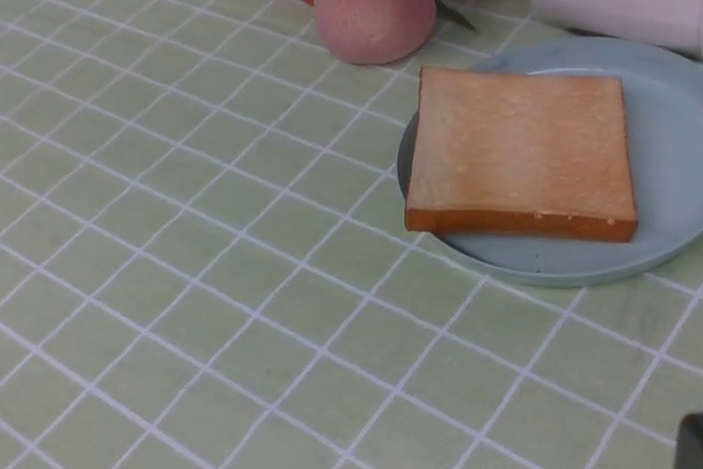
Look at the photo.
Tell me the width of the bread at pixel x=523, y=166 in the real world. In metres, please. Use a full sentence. Side to side, the width of the bread at pixel x=523, y=166 is about 0.11 metres.
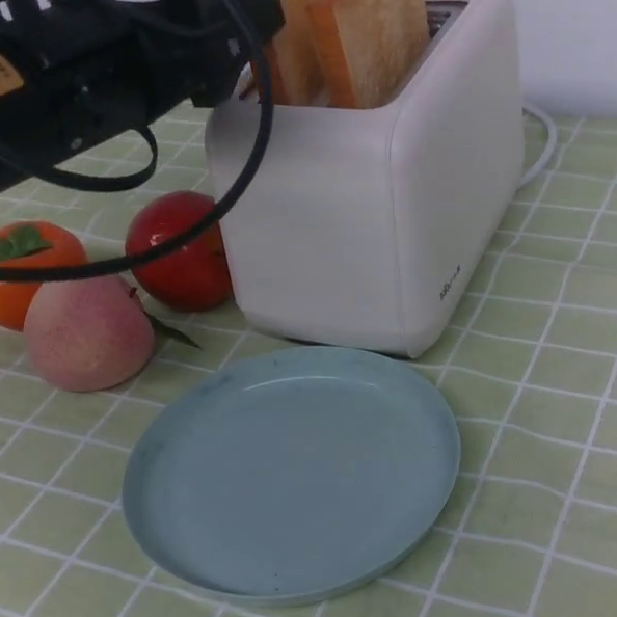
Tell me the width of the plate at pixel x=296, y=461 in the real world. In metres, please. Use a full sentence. Side to side, the width of the plate at pixel x=296, y=461 is about 0.18 metres.
